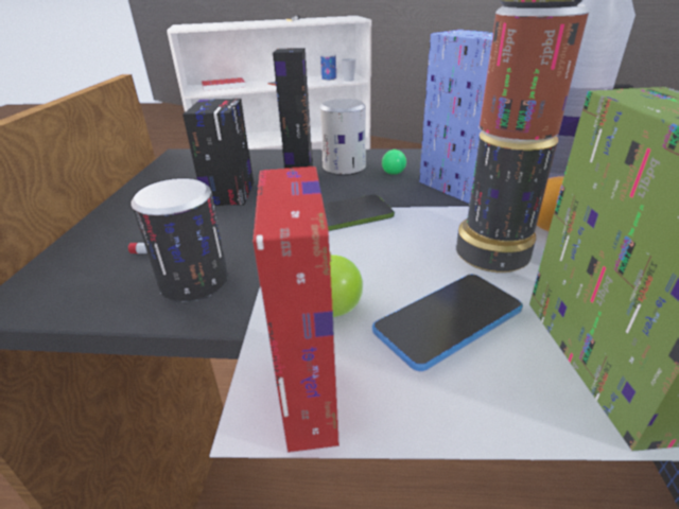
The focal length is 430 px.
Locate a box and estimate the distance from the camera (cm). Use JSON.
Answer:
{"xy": [293, 106], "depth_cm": 63.6}

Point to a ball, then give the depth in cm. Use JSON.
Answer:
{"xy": [394, 162], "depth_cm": 69.2}

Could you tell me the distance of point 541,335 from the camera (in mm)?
392

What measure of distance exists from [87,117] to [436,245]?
0.579m

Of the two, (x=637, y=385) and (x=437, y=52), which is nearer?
(x=637, y=385)

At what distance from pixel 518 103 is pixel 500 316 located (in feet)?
0.637

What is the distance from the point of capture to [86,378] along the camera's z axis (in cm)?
69.0

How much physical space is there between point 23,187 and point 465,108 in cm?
58.9

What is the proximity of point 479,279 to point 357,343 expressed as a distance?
0.510 feet

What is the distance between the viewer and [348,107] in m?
0.666

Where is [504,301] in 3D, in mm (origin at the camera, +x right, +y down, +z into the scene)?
(162, 46, 421)

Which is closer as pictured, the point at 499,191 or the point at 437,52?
the point at 499,191

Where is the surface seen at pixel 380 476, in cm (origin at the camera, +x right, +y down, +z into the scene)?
(11.4, 61.9, 119.2)

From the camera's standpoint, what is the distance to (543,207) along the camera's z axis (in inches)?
20.27

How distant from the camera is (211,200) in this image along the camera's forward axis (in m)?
0.424

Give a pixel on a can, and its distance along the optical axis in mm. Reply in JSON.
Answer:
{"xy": [181, 239], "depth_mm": 405}

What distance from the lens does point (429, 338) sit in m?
0.382

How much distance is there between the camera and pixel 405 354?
367 mm

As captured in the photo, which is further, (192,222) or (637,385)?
(192,222)

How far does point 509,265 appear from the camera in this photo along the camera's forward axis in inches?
18.31
